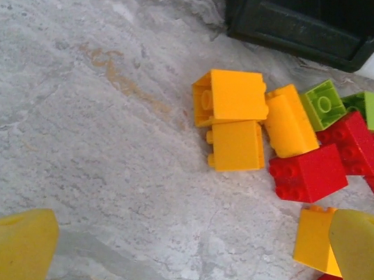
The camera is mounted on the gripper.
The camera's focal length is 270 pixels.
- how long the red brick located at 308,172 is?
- My estimate is 49 mm.
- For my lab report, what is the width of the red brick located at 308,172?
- Approximately 32 mm.
